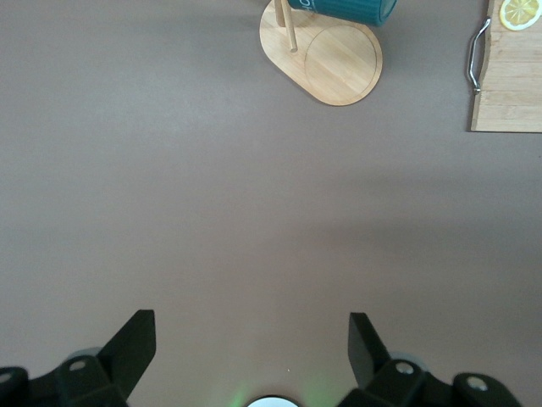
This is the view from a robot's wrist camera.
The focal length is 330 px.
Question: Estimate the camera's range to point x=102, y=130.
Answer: Approximately 23in

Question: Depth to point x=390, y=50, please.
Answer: Approximately 22in

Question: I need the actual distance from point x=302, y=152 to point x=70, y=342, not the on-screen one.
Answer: Approximately 24in

